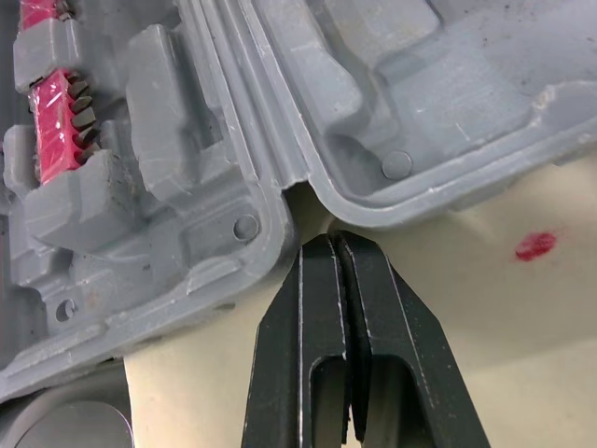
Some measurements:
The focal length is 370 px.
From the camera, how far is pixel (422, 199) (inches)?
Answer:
3.1 in.
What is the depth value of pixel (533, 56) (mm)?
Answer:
90 mm.
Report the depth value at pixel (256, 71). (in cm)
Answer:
10.6 cm.
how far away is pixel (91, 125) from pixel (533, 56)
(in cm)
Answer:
14.3 cm.
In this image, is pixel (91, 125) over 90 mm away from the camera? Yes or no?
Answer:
Yes.
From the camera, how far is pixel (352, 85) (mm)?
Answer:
99 mm.
